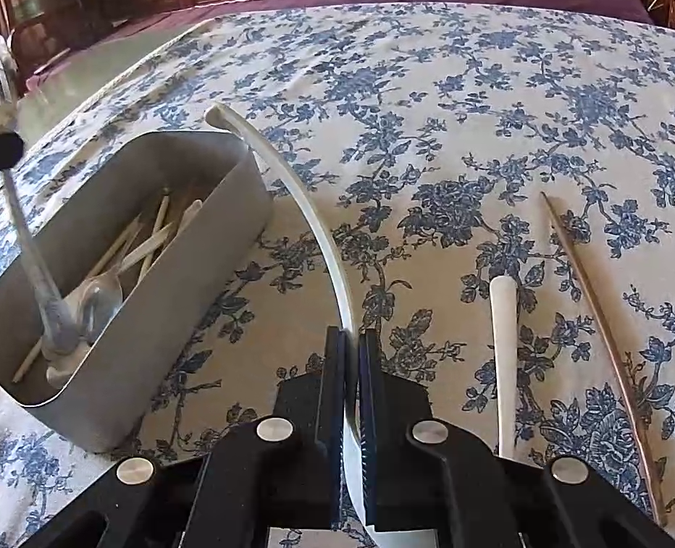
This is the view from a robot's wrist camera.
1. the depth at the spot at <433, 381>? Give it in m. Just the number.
0.199
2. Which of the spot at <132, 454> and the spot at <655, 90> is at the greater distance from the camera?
spot at <655, 90>
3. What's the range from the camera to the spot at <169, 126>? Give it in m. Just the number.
0.433
